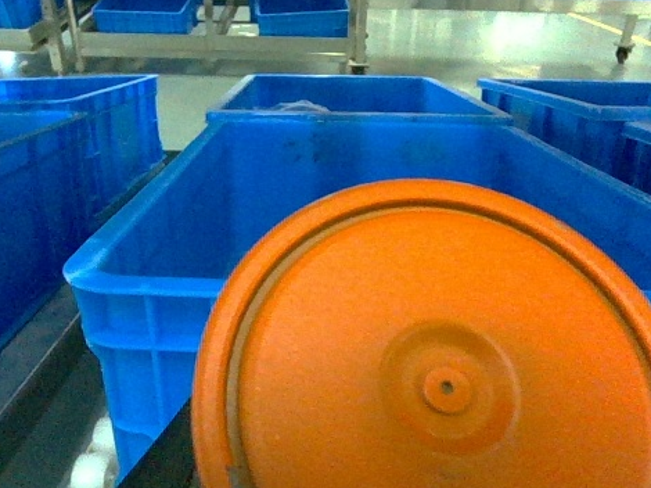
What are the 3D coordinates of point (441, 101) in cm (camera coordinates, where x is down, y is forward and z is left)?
(-23.4, 92.9, -18.9)

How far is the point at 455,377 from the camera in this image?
7.0 centimetres

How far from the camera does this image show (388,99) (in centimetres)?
106.3

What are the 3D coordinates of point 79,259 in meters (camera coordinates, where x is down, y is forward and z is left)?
(0.007, 0.237, 0.108)

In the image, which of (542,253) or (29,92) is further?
(29,92)

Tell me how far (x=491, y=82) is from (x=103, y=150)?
673 millimetres

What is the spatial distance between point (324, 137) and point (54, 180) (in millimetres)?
288

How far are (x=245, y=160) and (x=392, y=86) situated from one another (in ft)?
1.75

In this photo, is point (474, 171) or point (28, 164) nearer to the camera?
point (28, 164)

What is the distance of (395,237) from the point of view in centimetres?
6.7

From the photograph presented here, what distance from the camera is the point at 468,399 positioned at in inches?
2.77

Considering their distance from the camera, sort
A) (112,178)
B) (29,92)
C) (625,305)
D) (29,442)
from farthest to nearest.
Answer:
(29,92) > (112,178) > (29,442) > (625,305)

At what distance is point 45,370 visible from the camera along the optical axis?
0.41 m

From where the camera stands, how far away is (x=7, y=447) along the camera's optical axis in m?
0.35

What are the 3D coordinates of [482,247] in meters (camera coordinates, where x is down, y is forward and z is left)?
(0.000, 0.068, -0.019)

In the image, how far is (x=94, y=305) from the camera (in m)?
0.23

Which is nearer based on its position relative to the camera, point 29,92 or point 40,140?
point 40,140

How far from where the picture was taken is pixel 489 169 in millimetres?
630

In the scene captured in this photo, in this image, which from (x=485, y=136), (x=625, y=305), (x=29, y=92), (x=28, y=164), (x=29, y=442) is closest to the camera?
(x=625, y=305)

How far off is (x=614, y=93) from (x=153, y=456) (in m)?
1.20

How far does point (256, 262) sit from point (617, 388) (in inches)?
1.78

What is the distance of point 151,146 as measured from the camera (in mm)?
1008

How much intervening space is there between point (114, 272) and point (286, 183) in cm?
38.4
